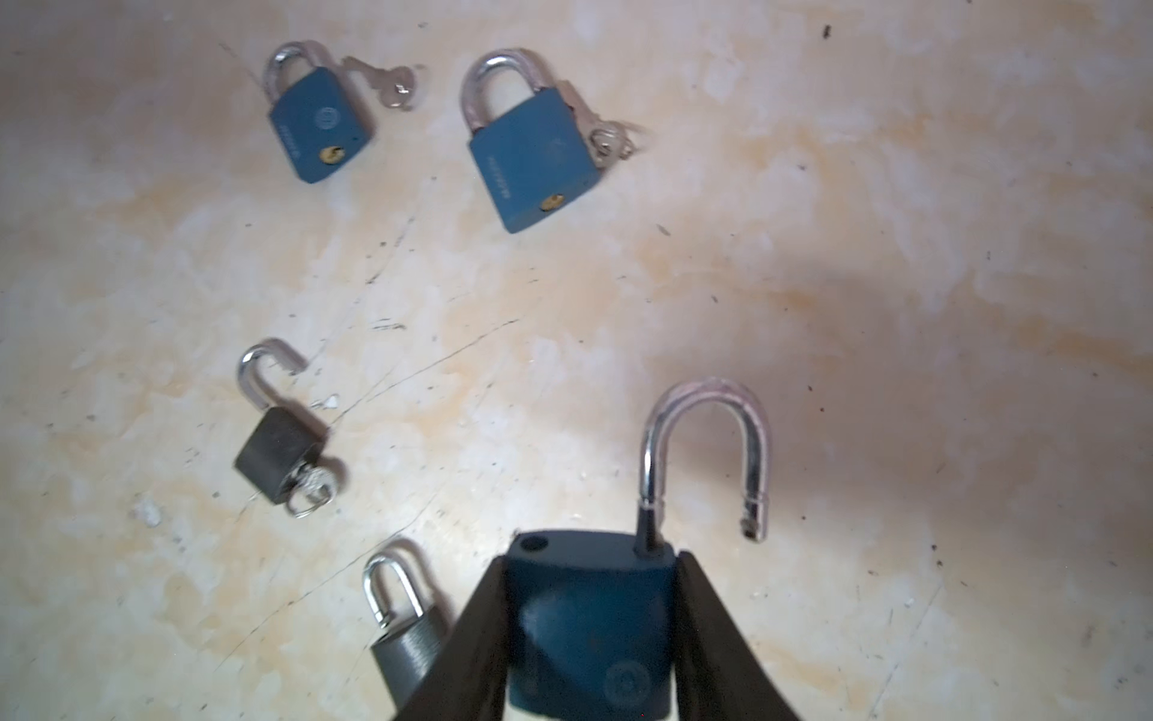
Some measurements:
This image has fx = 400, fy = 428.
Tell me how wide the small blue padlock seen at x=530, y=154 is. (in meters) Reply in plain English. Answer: That'd be about 0.044 m.
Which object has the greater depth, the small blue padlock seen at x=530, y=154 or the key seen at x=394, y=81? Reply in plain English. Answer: The key is the more distant one.
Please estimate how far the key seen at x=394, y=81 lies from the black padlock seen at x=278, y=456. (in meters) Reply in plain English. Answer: roughly 0.172 m
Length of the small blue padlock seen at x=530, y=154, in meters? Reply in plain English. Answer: Best guess, 0.075 m.
